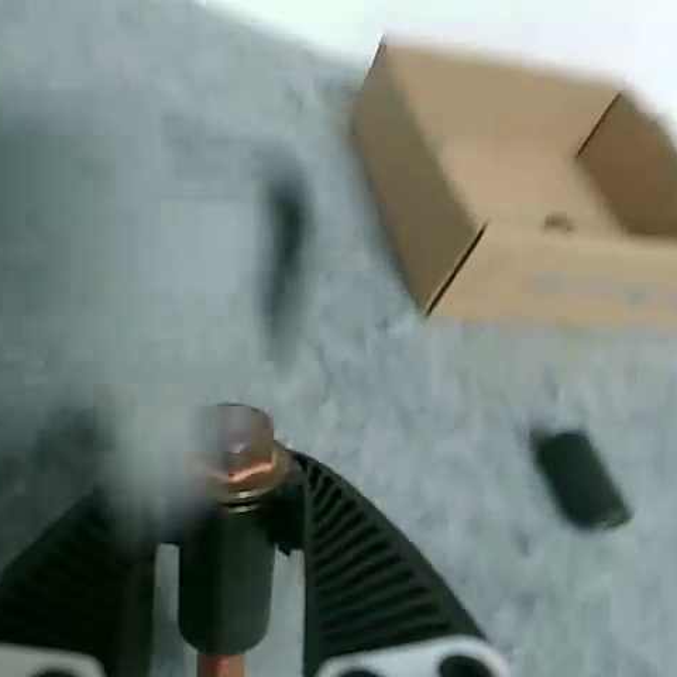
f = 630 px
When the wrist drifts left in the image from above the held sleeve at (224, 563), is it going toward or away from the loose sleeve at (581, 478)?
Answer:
away from
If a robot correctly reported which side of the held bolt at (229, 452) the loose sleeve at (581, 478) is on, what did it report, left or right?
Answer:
right
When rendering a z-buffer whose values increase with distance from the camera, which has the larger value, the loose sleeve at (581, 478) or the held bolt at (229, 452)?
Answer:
the loose sleeve
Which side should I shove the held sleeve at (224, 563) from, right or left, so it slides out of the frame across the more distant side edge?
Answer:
left
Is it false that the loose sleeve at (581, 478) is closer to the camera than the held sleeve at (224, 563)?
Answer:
yes
